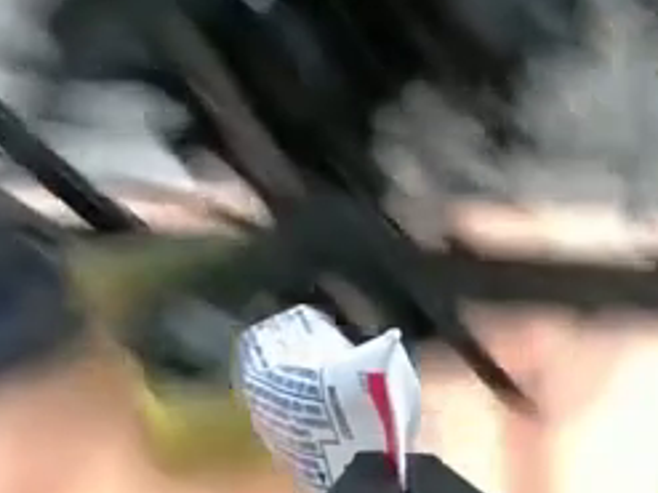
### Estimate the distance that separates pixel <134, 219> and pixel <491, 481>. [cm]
Estimated: 34.9 centimetres.

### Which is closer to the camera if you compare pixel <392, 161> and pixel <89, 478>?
Pixel <392, 161> is nearer the lens.

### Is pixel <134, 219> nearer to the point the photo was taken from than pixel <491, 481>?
Nope.

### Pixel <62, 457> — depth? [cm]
I'd say 54.4 centimetres.

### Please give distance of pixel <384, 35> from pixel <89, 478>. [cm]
Roughly 38.4 centimetres.

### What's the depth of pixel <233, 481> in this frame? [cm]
It's roughly 53.0 centimetres from the lens.

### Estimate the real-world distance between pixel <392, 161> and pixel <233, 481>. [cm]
The distance is about 32.4 centimetres.

